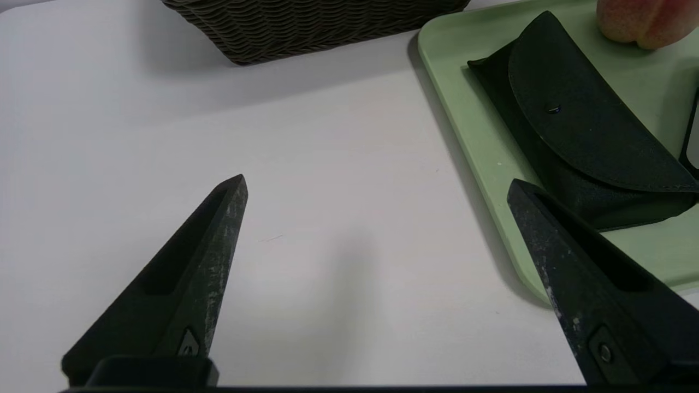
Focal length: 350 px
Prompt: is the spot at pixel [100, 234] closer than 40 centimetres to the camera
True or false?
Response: true

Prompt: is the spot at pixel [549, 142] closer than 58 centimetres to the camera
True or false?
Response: true

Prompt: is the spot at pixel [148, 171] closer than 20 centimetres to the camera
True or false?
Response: false

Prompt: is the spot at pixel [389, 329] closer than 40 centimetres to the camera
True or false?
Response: true

